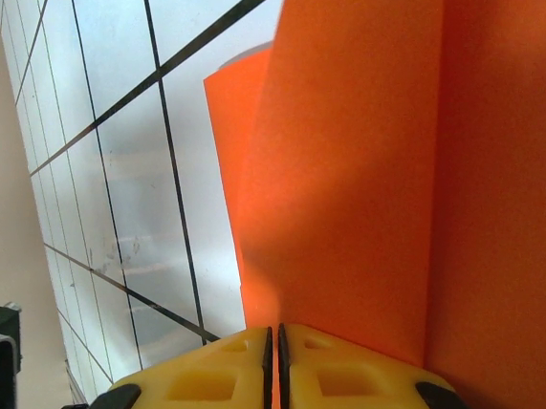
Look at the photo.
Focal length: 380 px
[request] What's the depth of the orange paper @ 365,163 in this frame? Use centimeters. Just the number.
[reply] 6.8
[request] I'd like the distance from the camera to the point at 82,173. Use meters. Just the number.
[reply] 0.267
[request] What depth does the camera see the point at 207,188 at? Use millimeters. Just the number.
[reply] 124
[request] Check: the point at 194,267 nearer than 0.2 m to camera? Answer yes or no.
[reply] yes
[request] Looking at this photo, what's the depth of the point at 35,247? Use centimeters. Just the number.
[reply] 56.7
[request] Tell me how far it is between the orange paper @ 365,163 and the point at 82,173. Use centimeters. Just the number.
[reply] 25.2
